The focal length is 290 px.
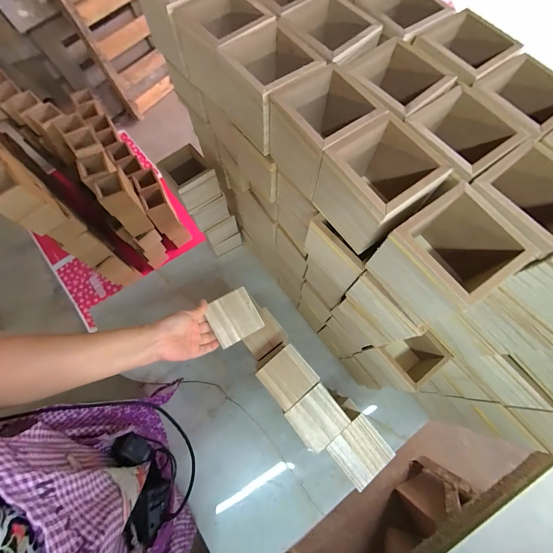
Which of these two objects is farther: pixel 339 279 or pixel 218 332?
pixel 218 332

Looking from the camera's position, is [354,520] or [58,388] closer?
[58,388]

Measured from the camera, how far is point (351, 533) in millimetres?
1226

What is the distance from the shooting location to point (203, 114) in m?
0.510

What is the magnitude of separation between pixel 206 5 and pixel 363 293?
425mm

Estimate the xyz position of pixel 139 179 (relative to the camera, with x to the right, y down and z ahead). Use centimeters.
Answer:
(-59.1, -41.7, 123.7)

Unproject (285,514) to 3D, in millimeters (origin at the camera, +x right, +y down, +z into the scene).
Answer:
(24, 630, 760)

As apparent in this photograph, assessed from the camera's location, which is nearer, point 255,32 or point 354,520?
point 255,32

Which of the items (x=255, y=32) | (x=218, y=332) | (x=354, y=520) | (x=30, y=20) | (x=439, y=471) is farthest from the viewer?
(x=30, y=20)

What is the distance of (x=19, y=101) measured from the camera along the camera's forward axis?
43.75 inches

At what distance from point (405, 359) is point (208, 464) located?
2.003ft

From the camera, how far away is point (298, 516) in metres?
0.754

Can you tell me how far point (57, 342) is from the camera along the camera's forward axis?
1.276 ft

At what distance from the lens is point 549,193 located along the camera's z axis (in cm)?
29.6

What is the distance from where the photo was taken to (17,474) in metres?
0.253

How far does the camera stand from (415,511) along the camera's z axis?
1.028 metres

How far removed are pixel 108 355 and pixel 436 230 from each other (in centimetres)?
45.9

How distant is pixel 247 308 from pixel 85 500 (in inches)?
13.69

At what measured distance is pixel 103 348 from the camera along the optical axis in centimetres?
41.0

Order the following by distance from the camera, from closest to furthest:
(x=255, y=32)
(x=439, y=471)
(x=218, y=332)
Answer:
1. (x=255, y=32)
2. (x=218, y=332)
3. (x=439, y=471)

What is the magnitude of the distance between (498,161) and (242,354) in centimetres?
75.7

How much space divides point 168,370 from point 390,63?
0.866 metres

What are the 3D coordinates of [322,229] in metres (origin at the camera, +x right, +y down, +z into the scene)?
(0.057, -0.058, 0.357)
